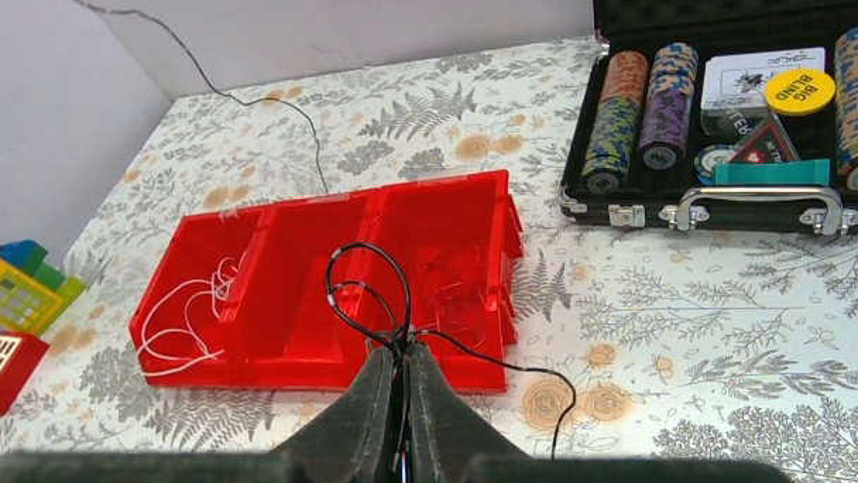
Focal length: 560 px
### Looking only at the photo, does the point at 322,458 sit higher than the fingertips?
No.

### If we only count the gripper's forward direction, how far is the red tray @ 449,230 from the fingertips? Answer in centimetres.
Still 29.8 cm.

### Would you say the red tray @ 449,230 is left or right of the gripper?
Going by the photo, right.

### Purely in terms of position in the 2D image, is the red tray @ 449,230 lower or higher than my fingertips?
In the 2D image, the red tray @ 449,230 appears higher than the fingertips.

